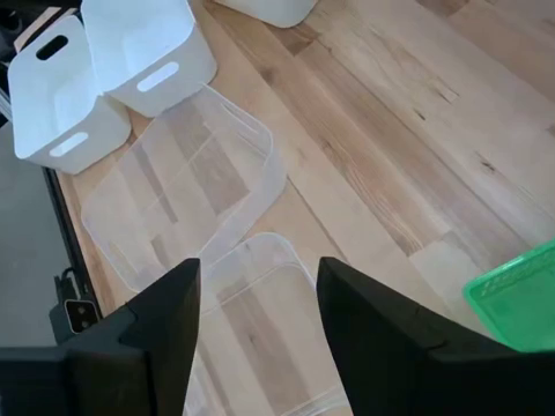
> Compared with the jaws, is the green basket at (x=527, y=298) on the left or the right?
Pretty sure it's right.
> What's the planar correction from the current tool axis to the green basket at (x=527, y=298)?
Move the gripper 8.7 in right and 4.3 in down.
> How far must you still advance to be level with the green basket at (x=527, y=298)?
Estimated 5.9 in.
